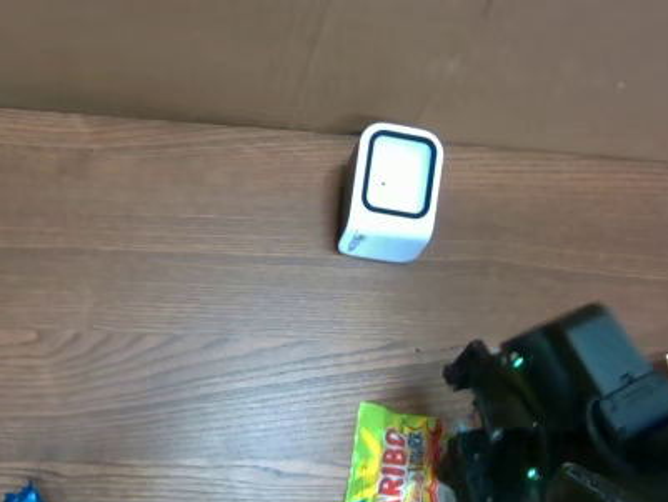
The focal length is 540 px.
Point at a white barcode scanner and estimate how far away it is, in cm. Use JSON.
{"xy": [395, 164], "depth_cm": 55.1}
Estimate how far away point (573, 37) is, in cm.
51.7
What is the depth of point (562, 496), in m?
0.08
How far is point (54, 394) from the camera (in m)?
0.51
